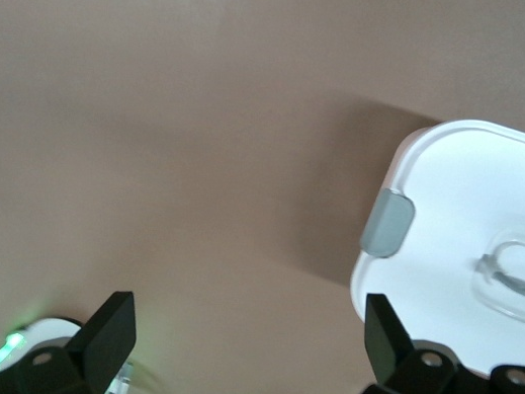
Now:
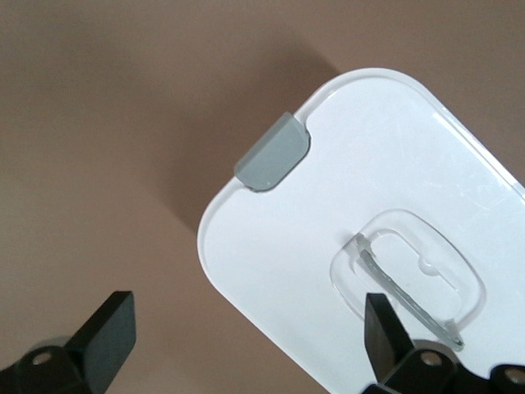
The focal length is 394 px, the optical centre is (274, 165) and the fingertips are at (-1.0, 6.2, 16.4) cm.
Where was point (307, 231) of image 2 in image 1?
[439, 270]
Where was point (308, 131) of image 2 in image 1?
[408, 197]
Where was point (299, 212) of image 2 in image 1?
[427, 258]
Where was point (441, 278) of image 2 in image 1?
out of view
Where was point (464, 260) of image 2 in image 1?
out of view
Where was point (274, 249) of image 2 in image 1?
[419, 292]
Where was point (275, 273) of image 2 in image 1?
[428, 310]
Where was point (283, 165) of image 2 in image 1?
[400, 231]
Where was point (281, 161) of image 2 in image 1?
[397, 228]
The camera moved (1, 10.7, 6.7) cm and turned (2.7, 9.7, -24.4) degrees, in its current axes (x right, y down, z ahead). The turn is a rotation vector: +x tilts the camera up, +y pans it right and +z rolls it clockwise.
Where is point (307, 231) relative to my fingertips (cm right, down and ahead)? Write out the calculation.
Same point in image 1: (439, 270)
Lens distortion: small
Without the rotation = (439, 270) rotated by (-2.7, -9.7, 24.4) degrees = (310, 328)
Parallax in y = 328 - 231 = 97 px
Pixels from centre = 328 - 165 = 163 px
Depth = (focal length * move down - pixels from centre * move ahead) / parallax = (394 * 10.7 - 163 * 6.7) / 97 = (4215.8 - 1092.1) / 97 = 3123.7 / 97 = 32.2 cm
Right of the camera = (x - centre x) * depth / focal length = (307 - 274) * 32.2 / 394 = 2.7 cm
Down from the camera = (y - centre y) * depth / focal length = (231 - 165) * 32.2 / 394 = 5.4 cm
Offset = (right, down, depth) - fingertips = (2.7, 5.4, 32.2) - (-1.0, 6.2, 16.4) = (3.7, -0.8, 15.8) cm
Between the fingers? no
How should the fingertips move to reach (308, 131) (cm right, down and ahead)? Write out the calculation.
Same point in image 1: (408, 197)
Lens distortion: small
Without the rotation = (408, 197) rotated by (-2.7, -9.7, 24.4) degrees = (312, 251)
Parallax in y = 251 - 131 = 120 px
Pixels from centre = 251 - 165 = 86 px
Depth = (focal length * move down - pixels from centre * move ahead) / parallax = (394 * 10.7 - 86 * 6.7) / 120 = (4215.8 - 576.2) / 120 = 3639.6 / 120 = 30.3 cm
Right of the camera = (x - centre x) * depth / focal length = (308 - 274) * 30.3 / 394 = 2.6 cm
Down from the camera = (y - centre y) * depth / focal length = (131 - 165) * 30.3 / 394 = -2.6 cm
Offset = (right, down, depth) - fingertips = (2.6, -2.6, 30.3) - (-1.0, 6.2, 16.4) = (3.6, -8.8, 13.9) cm
Between the fingers? no
